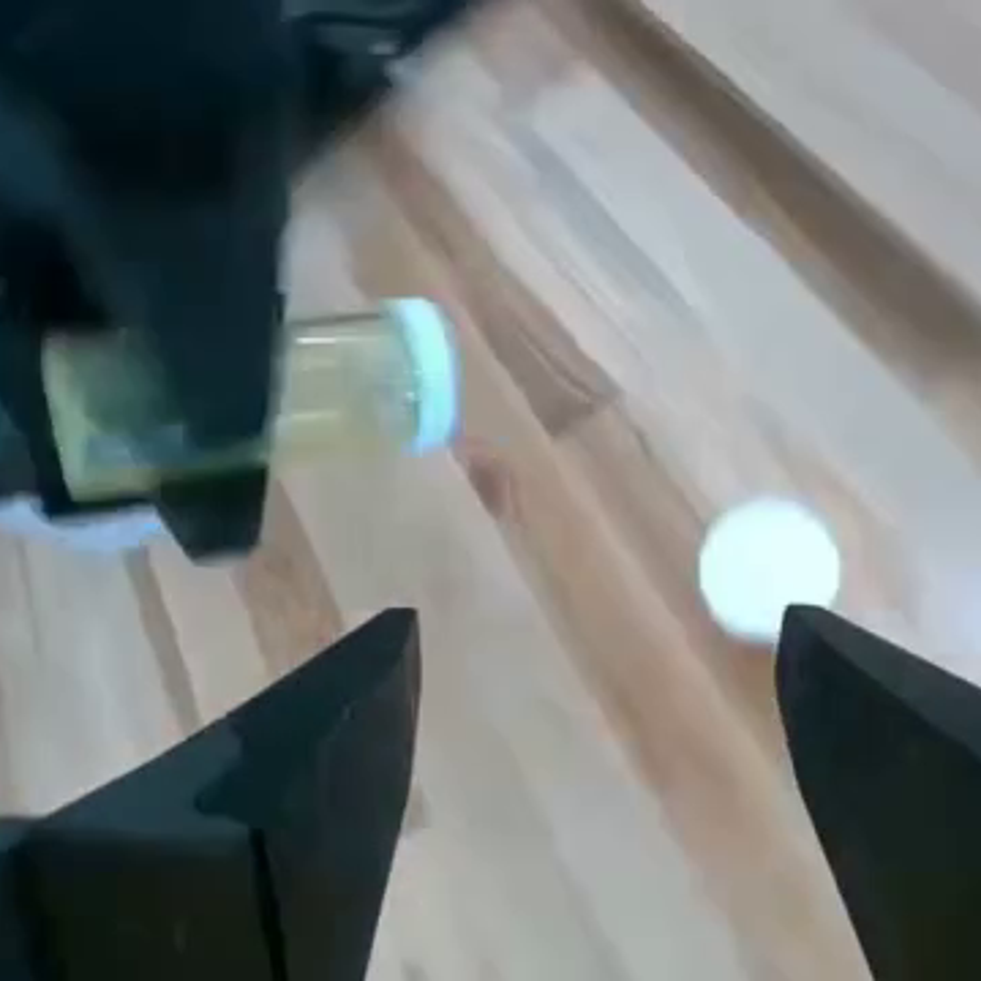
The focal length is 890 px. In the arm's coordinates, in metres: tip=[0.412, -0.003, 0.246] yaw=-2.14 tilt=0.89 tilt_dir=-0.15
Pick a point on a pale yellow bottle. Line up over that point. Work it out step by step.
Pale yellow bottle: at (113, 448)
Going straight down, the gripper lands at: (853, 805)
Offset right in the picture: about -0.073 m
Offset up in the picture: about 0.035 m
Picture right, in the arm's axes = (cos(yaw), sin(yaw)) = (cos(-2.14), sin(-2.14)) = (-0.539, -0.842)
Picture up, in the arm's axes = (-sin(yaw), cos(yaw)) = (0.842, -0.539)
Move = offset right * picture right + offset up * picture up = -0.073 * (-0.539, -0.842) + 0.035 * (0.842, -0.539) = (0.069, 0.043) m
Goal = tip + move = (0.412, -0.003) + (0.069, 0.043) = (0.481, 0.040) m
Length of the move = sqrt(0.069^2 + 0.043^2) = 0.081 m
Lined up before moving (within 0.02 m)? 0.081 >= 0.02, so no
